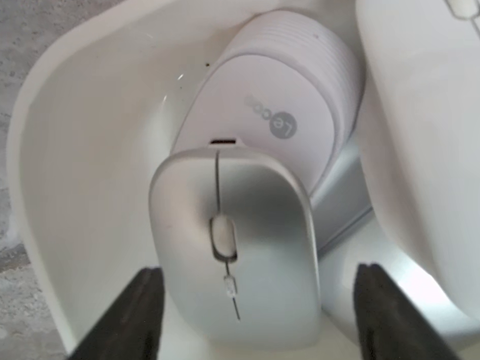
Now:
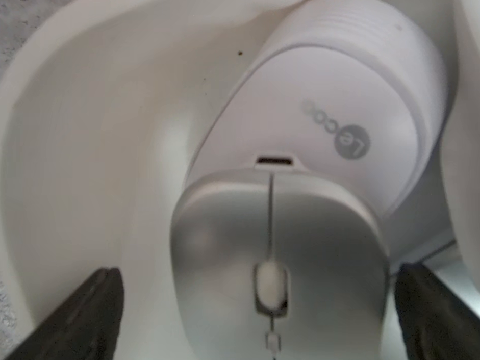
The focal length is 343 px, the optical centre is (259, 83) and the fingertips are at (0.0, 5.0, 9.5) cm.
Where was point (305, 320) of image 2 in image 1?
[253, 263]
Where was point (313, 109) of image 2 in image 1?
[253, 102]
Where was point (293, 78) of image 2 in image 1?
[236, 79]
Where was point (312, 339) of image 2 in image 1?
[261, 279]
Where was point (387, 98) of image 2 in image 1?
[306, 90]
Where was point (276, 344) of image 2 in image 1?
[232, 286]
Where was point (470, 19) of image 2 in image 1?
[362, 27]
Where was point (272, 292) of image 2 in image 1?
[224, 241]
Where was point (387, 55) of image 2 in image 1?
[305, 57]
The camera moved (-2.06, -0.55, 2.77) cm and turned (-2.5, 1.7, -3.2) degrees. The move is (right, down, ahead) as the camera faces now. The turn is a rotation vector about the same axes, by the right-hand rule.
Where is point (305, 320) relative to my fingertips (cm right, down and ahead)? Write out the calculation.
In image 1: (253, 263)
Lens distortion: small
With the camera's turn undone = (253, 263) rotated by (2.5, -1.7, 3.2) degrees = (234, 244)
Parallax in y = 244 - 320 = -76 px
Pixels from centre = 244 - 83 = 161 px
Depth = (focal length × move down - pixels from centre × move ahead) / parallax = (343 × (-0.55) - 161 × 2.77) / (-76) = (-188.65 - 445.97) / (-76) = -634.62 / (-76) = 8.4 cm
Right of the camera ≈ 1.1 cm
Down from the camera ≈ 5.4 cm
From the fingertips = (right, down, depth) - fingertips = (1.1, 5.4, 8.4) - (0.0, 5.0, 9.5) = (1.1, 0.4, -1.1) cm
Between the fingers? yes
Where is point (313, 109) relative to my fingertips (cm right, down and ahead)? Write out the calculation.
In image 1: (253, 102)
Lens distortion: small
With the camera's turn undone = (253, 102) rotated by (2.5, -1.7, 3.2) degrees = (242, 86)
Parallax in x = 242 - 313 = -71 px
Pixels from centre = 242 - 259 = -17 px
Depth = (focal length × move right - pixels from centre × move ahead) / parallax = (343 × (-2.06) - (-17) × 2.77) / (-71) = (-706.58 - (-47.09)) / (-71) = -659.49 / (-71) = 9.3 cm
Right of the camera = (x - centre x) × depth / focal length = (313 - 259) × 9.3 / 343 = 1.5 cm
Down from the camera = (y - centre y) × depth / focal length = (109 - 83) × 9.3 / 343 = 0.7 cm
From the fingertips = (right, down, depth) - fingertips = (1.5, 0.7, 9.3) - (0.0, 5.0, 9.5) = (1.5, -4.3, -0.2) cm
Between the fingers? no
